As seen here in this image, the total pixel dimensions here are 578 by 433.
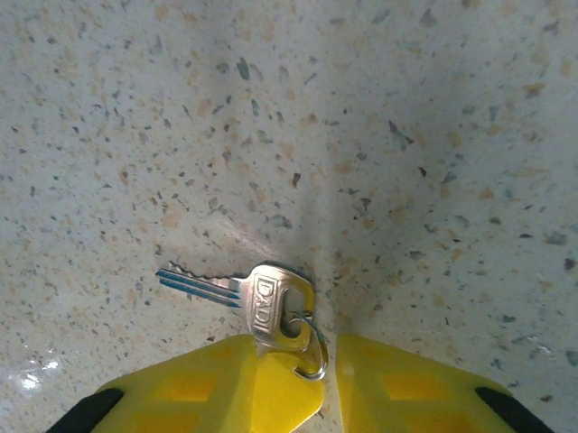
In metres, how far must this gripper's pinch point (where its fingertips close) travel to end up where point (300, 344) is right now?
0.005

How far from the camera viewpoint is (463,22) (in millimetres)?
66

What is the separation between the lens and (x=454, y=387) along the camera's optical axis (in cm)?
6.3

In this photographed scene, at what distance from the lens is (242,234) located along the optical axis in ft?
0.318

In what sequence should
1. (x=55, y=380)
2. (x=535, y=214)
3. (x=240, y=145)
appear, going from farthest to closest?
(x=55, y=380) → (x=240, y=145) → (x=535, y=214)

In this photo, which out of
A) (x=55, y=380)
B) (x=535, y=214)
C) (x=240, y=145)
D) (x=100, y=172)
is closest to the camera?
(x=535, y=214)

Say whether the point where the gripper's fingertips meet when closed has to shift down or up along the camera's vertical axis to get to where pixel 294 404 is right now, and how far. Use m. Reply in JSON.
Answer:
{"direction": "down", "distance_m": 0.018}

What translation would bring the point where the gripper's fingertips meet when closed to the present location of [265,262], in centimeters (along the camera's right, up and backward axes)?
(-0.8, 2.3, -0.3)

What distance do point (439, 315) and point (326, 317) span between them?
0.092 feet

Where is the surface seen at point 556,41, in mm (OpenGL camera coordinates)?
(47, 31, -61)

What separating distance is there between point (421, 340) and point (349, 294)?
20 millimetres

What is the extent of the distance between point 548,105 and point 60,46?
0.127m

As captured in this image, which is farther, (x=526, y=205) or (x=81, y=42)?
(x=81, y=42)

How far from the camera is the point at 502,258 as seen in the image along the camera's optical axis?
0.241 ft

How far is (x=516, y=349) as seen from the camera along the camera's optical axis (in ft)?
0.253

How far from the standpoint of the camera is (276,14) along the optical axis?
0.079 meters

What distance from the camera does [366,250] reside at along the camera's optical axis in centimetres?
8.5

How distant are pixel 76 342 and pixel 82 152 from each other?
8.0 centimetres

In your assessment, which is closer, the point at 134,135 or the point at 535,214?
the point at 535,214

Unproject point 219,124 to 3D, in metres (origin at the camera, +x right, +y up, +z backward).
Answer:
(-0.018, 0.025, -0.091)

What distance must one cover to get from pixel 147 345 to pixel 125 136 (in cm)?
7.3

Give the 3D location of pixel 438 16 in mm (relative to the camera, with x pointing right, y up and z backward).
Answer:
(28, 39, -67)

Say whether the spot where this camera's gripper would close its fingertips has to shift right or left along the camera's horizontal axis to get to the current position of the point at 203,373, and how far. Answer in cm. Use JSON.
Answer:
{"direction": "left", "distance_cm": 1.9}

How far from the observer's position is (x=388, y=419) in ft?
0.177

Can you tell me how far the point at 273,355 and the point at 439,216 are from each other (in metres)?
0.060

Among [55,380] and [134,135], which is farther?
[55,380]

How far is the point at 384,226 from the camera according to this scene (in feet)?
0.268
